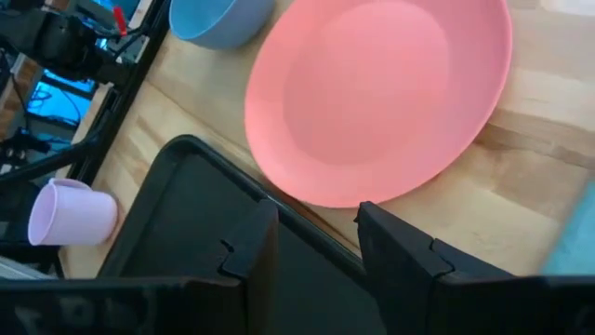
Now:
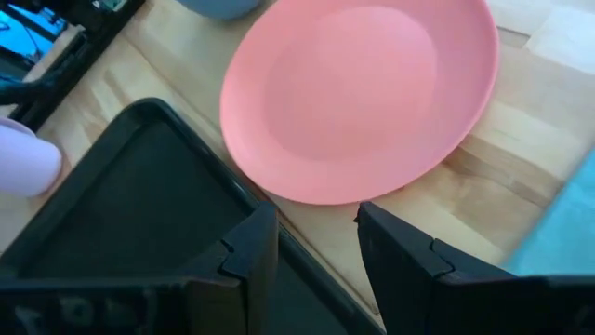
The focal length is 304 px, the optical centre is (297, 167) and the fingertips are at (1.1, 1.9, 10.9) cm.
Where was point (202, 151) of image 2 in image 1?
[238, 176]
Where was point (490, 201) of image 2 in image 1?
[532, 172]
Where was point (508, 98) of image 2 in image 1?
[530, 64]
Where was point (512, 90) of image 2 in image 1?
[533, 54]
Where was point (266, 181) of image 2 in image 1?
[300, 192]
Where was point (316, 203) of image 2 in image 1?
[351, 206]
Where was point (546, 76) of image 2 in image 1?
[569, 31]
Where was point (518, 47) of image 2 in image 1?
[532, 8]
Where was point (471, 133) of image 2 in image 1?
[498, 108]
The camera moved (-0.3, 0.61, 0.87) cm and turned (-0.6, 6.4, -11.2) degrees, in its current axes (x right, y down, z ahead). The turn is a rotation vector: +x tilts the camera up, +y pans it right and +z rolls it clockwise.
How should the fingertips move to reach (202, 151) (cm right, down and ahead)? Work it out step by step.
Match in image 1: (238, 176)
Lens distortion: small
Without the rotation = (238, 176) rotated by (0.6, -6.4, 11.2) degrees = (202, 158)
Shift in y = 158 - 151 = 7 px, too small to triangulate
Depth ≈ 32.2 cm
Right of the camera = (x - centre x) * depth / focal length = (202 - 297) * 32.2 / 304 = -10.1 cm
Down from the camera = (y - centre y) * depth / focal length = (151 - 167) * 32.2 / 304 = -1.7 cm
Offset = (right, down, depth) - fingertips = (-10.1, -1.7, 32.2) - (1.1, 1.9, 10.9) = (-11.2, -3.6, 21.3) cm
Is that point where the fingertips would close? no
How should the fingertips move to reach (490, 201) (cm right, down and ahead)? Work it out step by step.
Match in image 1: (532, 172)
Lens distortion: small, but the point shifts too little to triangulate reliably
Depth ≈ 21.3 cm
Right of the camera ≈ 13.7 cm
Down from the camera ≈ 2.4 cm
Offset = (right, down, depth) - fingertips = (13.7, 2.4, 21.3) - (1.1, 1.9, 10.9) = (12.6, 0.5, 10.4) cm
Is that point where the fingertips would close? no
